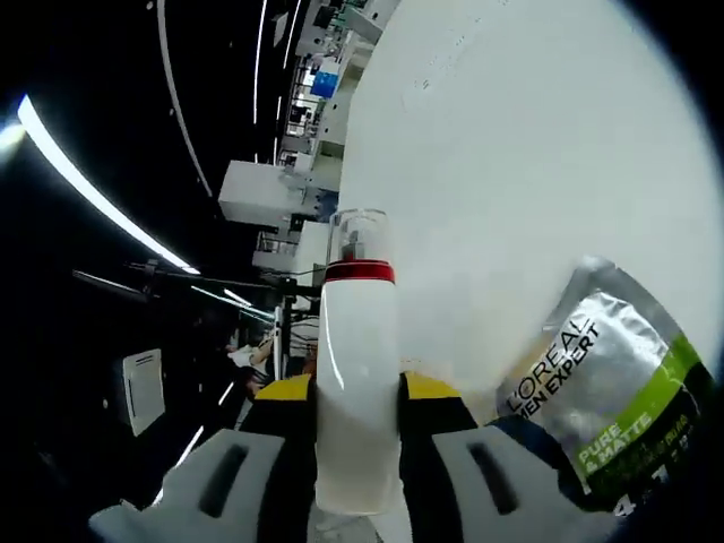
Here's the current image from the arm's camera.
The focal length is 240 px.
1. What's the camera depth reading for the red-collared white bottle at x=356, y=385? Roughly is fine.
~0.09 m
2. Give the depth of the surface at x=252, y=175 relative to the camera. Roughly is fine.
~4.06 m
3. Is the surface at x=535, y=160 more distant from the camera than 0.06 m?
yes
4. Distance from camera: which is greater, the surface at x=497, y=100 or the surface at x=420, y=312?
the surface at x=420, y=312
